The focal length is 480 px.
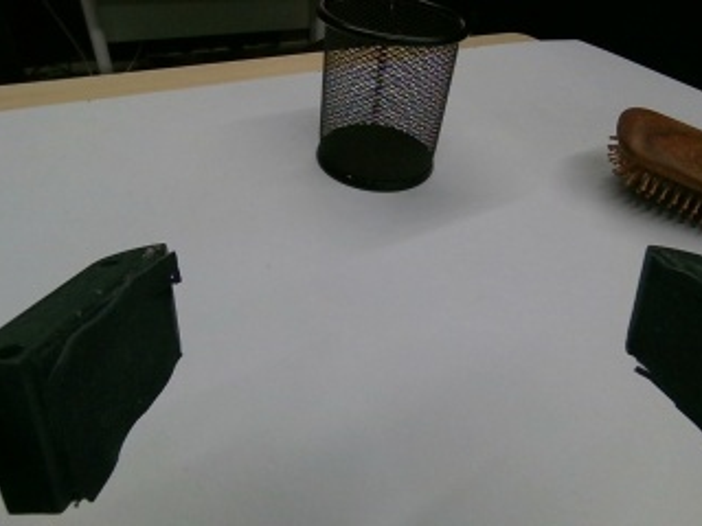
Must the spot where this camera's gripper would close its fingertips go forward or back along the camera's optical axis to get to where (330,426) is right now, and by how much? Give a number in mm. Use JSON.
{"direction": "forward", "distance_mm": 79}

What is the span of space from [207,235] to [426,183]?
15.1 cm

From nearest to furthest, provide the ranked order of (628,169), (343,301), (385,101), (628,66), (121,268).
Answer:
(121,268) < (343,301) < (385,101) < (628,169) < (628,66)

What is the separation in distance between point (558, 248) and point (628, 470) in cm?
13.8

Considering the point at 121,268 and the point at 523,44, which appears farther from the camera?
the point at 523,44

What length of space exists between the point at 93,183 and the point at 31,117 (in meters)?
0.104

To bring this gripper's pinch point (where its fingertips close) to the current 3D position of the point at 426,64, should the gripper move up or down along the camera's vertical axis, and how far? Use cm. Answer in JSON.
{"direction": "up", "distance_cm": 11.2}

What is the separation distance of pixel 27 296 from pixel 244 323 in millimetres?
101

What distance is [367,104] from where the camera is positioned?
0.277 meters

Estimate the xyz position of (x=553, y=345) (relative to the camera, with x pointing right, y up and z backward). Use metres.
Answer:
(0.100, -0.041, -0.230)

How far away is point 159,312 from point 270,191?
0.735 ft

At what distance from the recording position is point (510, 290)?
0.256 meters

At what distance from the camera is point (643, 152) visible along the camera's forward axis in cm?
31.0

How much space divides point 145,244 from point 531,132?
31.8 centimetres

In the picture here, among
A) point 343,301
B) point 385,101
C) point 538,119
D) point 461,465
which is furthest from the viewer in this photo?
point 538,119

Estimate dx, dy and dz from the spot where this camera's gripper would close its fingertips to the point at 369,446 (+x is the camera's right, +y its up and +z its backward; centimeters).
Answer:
(-0.8, -6.9, -7.4)

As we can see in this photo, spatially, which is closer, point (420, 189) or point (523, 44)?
point (420, 189)

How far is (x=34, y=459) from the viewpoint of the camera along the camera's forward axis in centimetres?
6.3

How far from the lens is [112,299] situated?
0.075m

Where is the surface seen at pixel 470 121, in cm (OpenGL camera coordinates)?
(10.4, 12.2, -40.7)

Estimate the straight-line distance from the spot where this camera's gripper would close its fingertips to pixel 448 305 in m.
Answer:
0.139

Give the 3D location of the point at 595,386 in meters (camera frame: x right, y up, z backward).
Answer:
(0.113, -0.057, -0.213)

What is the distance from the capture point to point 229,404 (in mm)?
194

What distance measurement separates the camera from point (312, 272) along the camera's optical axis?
0.833 ft

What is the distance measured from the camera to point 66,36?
5.614 ft

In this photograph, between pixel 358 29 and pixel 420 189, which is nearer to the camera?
pixel 358 29

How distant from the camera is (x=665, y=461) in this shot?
18.9cm
